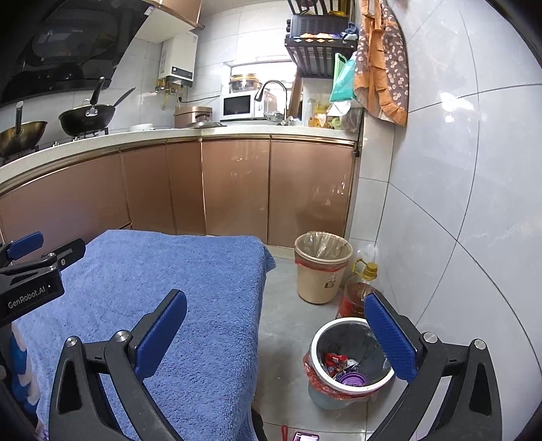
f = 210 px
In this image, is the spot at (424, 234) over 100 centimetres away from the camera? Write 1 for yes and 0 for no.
0
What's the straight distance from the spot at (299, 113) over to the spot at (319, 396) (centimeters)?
about 175.7 centimetres
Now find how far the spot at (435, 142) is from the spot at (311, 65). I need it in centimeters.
about 113.9 centimetres
